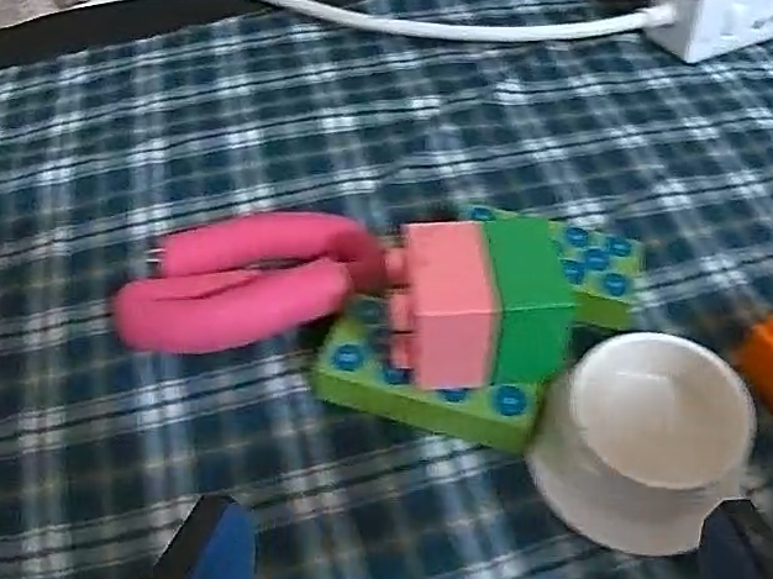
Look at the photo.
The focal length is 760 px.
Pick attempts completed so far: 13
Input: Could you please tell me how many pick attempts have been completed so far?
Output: 13 pick attempts have been completed so far.
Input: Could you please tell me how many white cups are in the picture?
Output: There is one white cup.
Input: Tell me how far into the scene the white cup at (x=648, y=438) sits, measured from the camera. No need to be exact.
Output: Approximately 187mm.
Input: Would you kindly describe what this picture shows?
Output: A bent pink foam-like tube, pink and green toy blocks on a light green studded base, and a white cup rest on a plaid cloth, with a white cable behind them.
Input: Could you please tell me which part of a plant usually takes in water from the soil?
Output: The roots
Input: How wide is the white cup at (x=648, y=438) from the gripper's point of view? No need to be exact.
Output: Approximately 56mm.
